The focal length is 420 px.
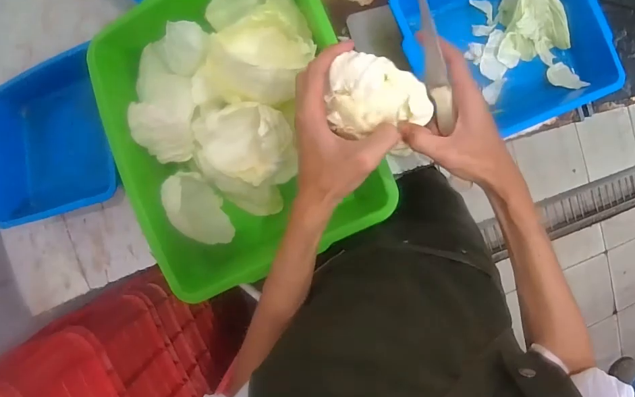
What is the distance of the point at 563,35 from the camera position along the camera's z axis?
1.744 feet

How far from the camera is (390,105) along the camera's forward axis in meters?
0.359

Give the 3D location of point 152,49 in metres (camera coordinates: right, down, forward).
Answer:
(-0.256, -0.221, 0.562)

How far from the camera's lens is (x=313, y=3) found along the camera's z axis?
470mm

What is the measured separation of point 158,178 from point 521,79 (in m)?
0.555

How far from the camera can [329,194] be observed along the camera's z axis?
370 mm

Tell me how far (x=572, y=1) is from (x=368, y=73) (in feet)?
1.371

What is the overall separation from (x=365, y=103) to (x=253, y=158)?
0.223 metres

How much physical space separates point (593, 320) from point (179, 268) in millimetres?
1663

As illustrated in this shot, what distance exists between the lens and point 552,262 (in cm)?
36.7

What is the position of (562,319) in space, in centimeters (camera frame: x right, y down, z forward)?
(25.0, 12.5, 36.2)

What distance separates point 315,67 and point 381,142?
9.2 cm

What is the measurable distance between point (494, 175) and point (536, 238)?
0.079 meters

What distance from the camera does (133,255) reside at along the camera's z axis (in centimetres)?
66.3

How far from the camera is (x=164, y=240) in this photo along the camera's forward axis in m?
0.533

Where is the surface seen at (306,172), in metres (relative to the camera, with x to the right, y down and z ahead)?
(-0.010, -0.023, 0.375)

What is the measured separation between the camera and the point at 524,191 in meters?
0.368

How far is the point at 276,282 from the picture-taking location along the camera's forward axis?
0.398m
